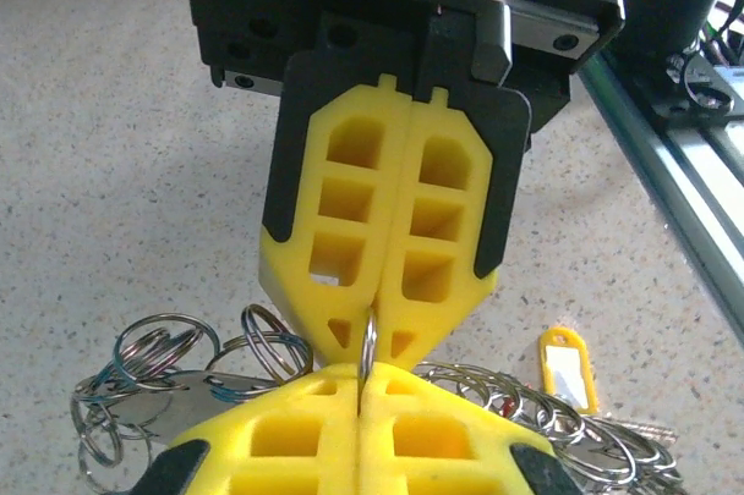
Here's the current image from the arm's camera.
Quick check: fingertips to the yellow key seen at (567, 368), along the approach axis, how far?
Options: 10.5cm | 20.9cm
10.5cm

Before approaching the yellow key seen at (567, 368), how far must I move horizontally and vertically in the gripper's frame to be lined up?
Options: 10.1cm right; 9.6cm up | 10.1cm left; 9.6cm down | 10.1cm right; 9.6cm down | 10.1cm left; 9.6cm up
10.1cm right; 9.6cm down

